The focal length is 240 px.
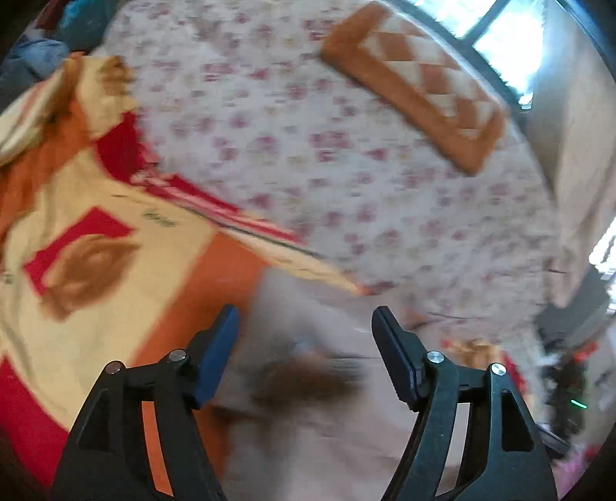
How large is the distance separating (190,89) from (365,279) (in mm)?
452

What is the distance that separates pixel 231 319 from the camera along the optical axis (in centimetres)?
10.2

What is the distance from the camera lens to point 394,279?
406mm

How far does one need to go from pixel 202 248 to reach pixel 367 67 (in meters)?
0.384

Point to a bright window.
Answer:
[500, 34]

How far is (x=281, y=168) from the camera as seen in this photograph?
34.6 centimetres

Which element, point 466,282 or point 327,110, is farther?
point 466,282

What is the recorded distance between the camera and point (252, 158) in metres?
0.337

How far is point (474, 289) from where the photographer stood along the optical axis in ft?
1.480

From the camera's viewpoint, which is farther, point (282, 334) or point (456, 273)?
point (456, 273)

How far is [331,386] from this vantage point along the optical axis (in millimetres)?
200

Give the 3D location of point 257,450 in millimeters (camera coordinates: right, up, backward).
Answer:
(-36, -147, -132)

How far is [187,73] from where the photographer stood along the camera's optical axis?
28.8cm

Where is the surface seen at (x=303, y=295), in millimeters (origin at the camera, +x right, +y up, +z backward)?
(-2, -49, -287)

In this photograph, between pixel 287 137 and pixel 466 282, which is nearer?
pixel 287 137

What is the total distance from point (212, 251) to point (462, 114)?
0.492 m

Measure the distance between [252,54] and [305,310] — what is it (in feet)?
1.390

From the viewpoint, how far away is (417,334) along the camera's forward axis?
360 millimetres
